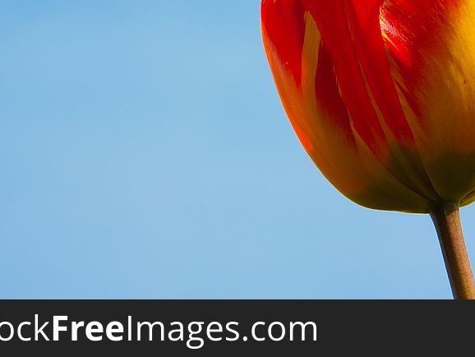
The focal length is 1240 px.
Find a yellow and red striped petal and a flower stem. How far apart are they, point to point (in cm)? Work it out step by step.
Yellow and red striped petal: at (472, 48), depth: about 25.4 cm
Flower stem: at (454, 251), depth: about 24.6 cm
Gap in the image plane: about 4.1 cm
Depth gap = 25.4 - 24.6 = 0.8 cm
Total distance = sqrt(gap in the image plane^2 + depth gap^2) = sqrt(4.1^2 + 0.8^2) = 4.2 cm
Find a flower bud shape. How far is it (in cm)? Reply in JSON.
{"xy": [414, 55], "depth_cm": 25.4}
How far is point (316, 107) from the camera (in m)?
0.27
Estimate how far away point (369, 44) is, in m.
0.26
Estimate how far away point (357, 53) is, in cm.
26.1
